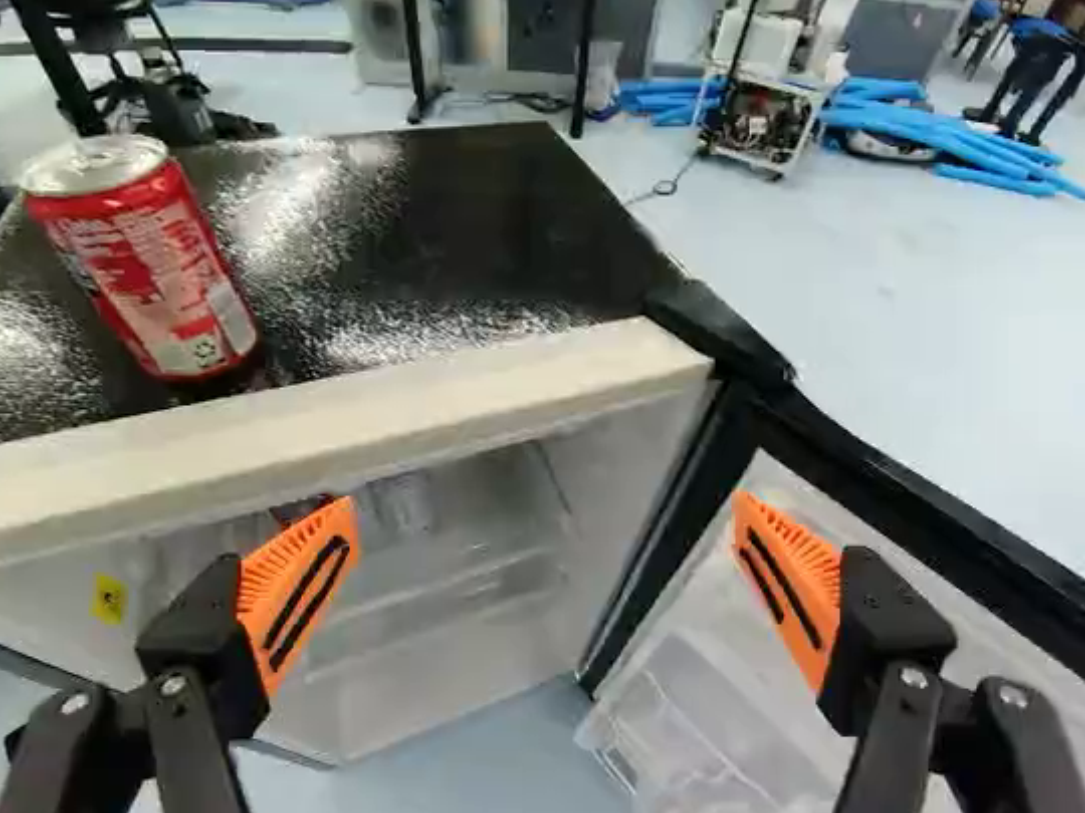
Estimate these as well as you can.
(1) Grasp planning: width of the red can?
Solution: 2.2 inches
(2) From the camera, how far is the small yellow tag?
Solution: 12.5 inches
